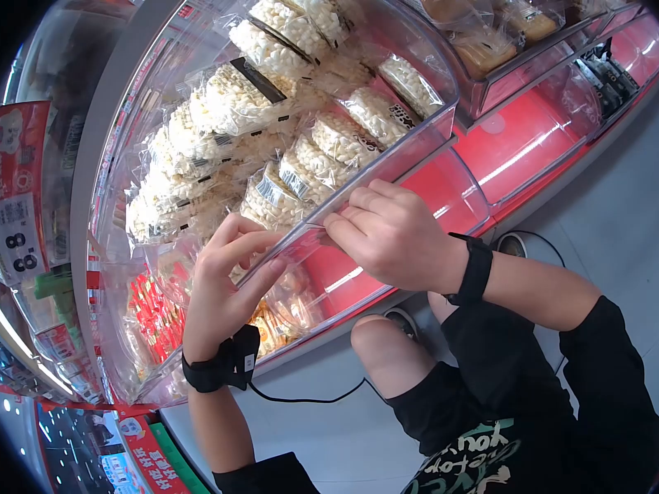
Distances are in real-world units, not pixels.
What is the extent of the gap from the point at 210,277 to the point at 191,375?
0.10m

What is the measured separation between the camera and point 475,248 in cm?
18.9

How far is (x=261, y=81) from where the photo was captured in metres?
0.17

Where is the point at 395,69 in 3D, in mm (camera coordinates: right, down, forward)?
(49, -143, 161)

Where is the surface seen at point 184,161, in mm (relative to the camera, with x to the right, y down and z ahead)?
(-137, -80, 198)

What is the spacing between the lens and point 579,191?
456 mm

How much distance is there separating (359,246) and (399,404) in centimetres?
37.1

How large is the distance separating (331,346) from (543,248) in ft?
2.56

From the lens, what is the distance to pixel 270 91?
174 millimetres

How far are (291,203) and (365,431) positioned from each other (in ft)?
3.70

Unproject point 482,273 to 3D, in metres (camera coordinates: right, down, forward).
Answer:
(0.128, 0.022, 0.184)

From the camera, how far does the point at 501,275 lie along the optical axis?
0.18m

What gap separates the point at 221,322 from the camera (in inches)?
7.39

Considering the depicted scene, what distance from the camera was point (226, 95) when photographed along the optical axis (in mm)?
160

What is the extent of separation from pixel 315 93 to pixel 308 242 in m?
0.15

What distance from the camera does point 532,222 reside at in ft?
1.77

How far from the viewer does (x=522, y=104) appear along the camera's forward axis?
1.009 ft
